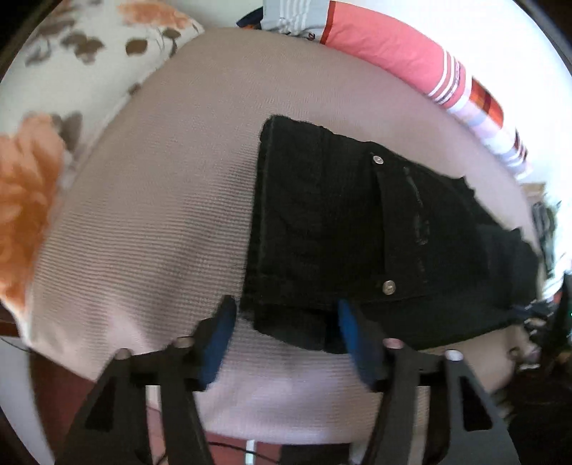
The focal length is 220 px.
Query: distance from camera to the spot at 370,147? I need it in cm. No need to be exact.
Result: 20
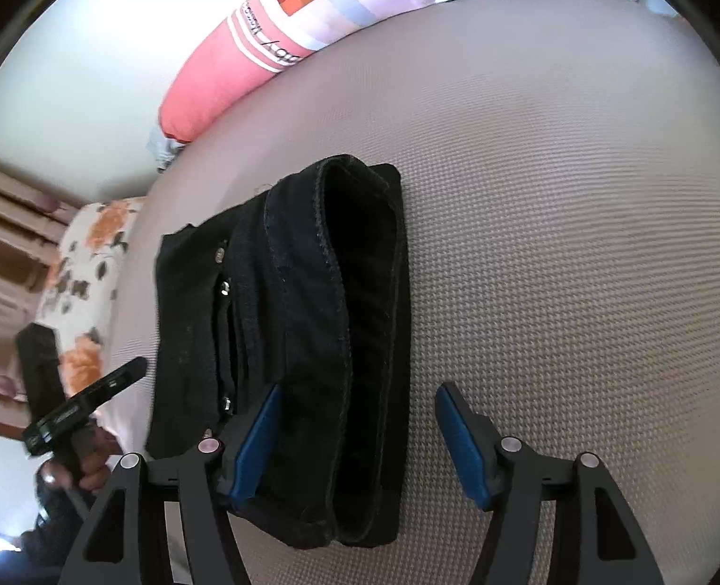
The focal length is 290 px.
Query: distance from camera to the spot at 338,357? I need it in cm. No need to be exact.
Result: 10
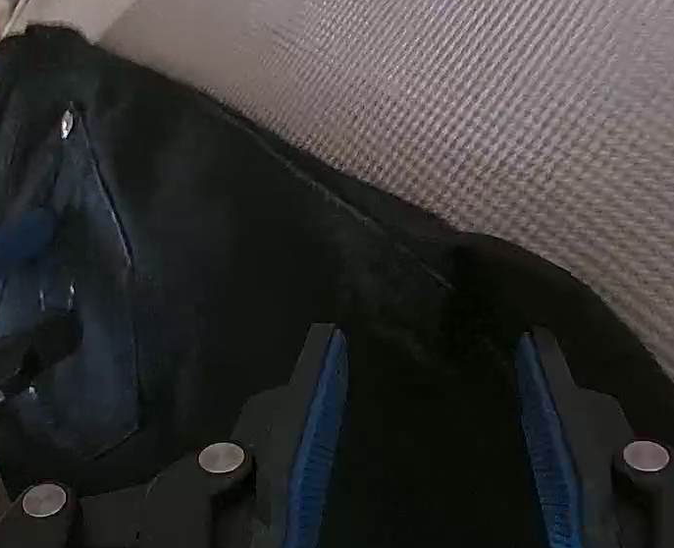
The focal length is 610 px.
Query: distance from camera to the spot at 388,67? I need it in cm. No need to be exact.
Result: 18
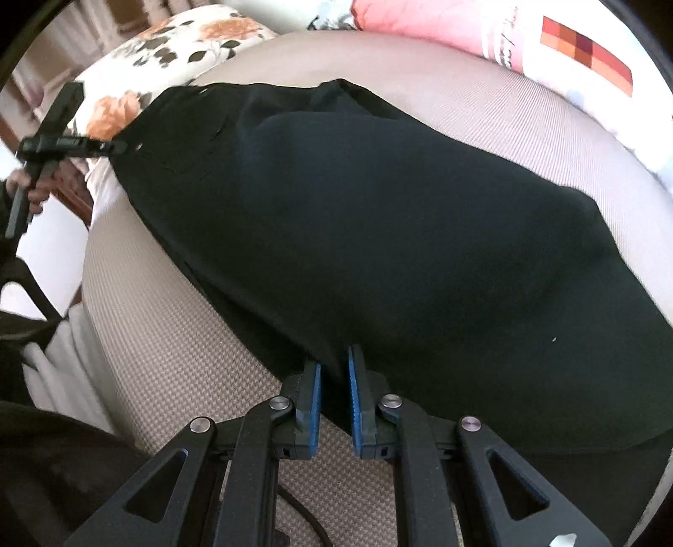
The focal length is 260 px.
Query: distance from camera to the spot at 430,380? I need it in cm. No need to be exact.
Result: 11
